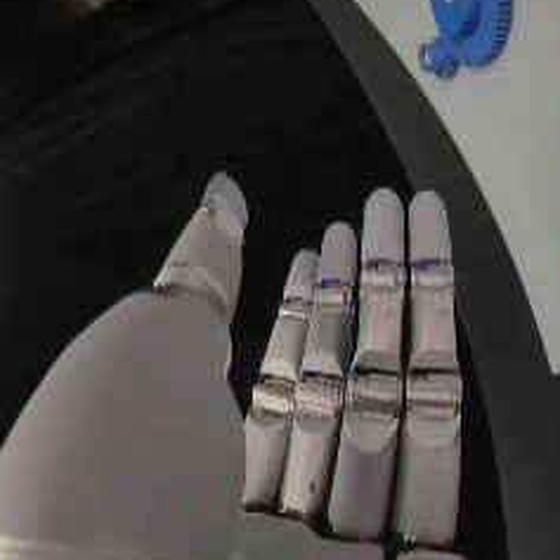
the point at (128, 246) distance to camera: 778 millimeters.
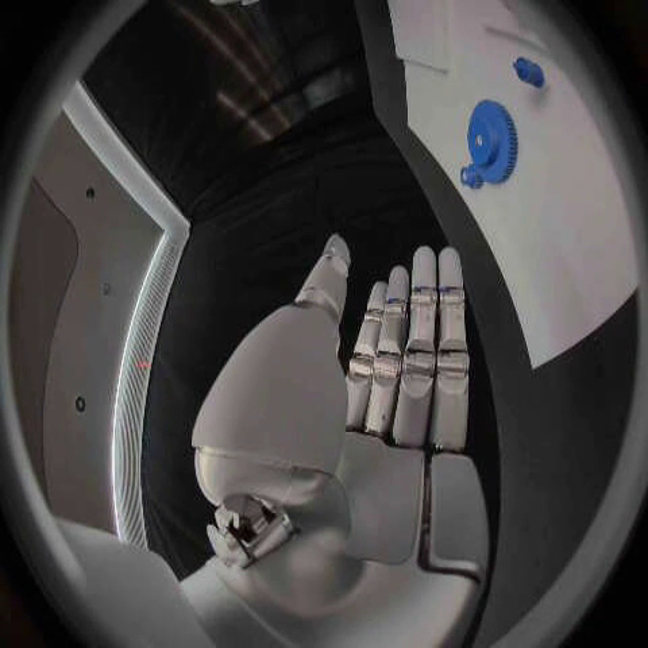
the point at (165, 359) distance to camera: 954 millimeters.
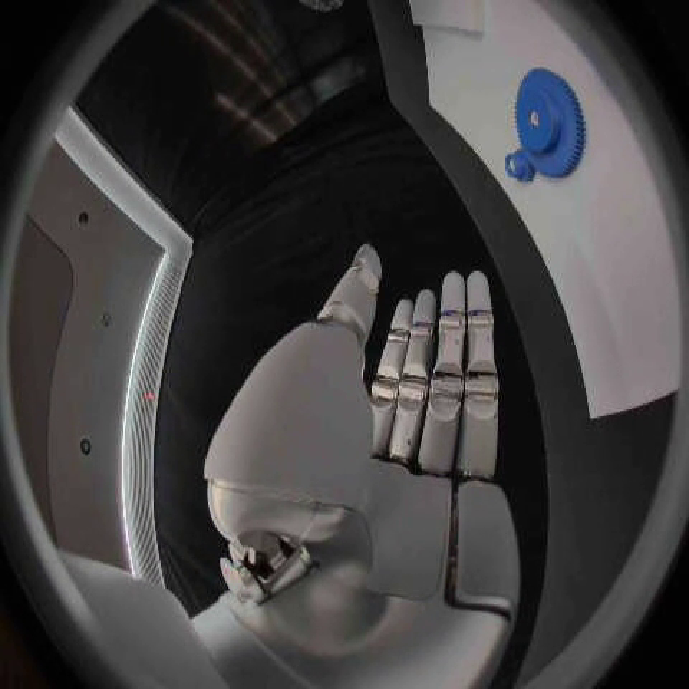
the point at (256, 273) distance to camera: 905 millimeters.
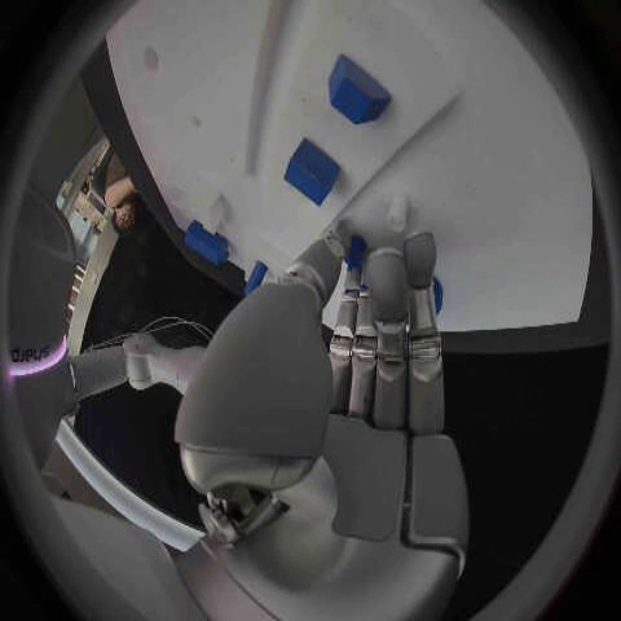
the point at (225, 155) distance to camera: 90 millimeters.
